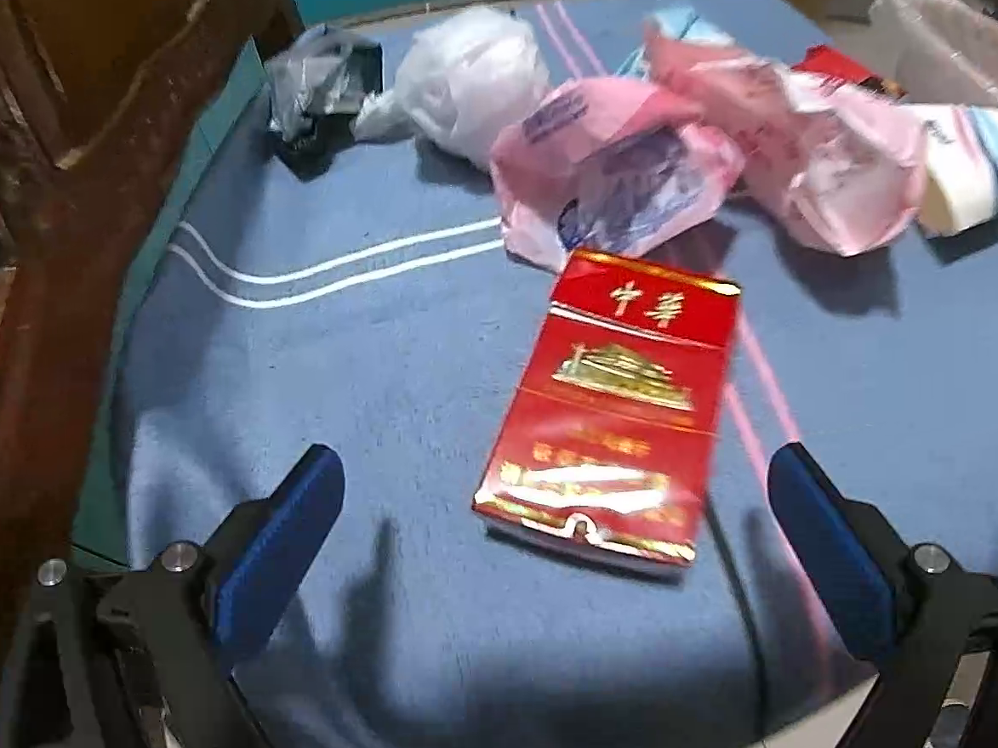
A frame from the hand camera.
Input: Do you know how wide the red pack at x=600, y=463 is?
Output: 5.3 cm
Input: In this picture, how far from the camera is the red pack at x=600, y=463?
Output: 12.5 cm
Input: Could you estimate how far the cloth at x=448, y=667 is from the camera?
Output: 11.1 cm
